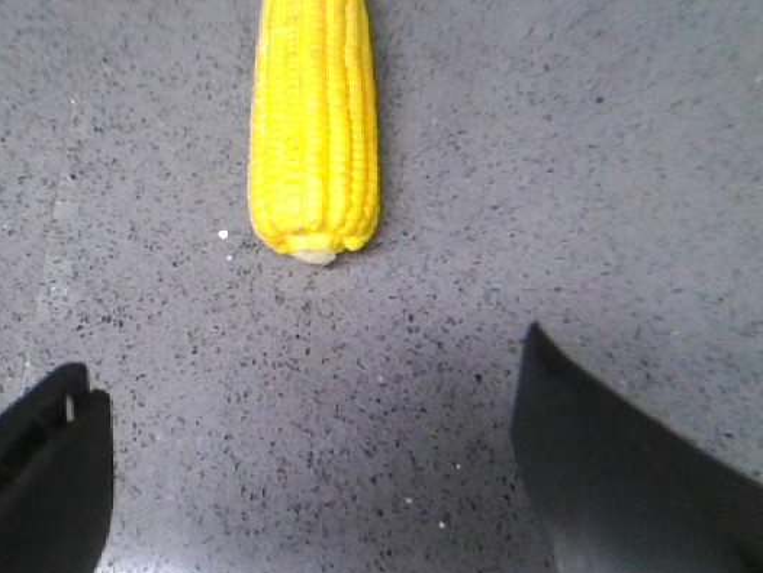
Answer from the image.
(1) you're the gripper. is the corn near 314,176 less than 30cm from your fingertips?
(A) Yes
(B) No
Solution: A
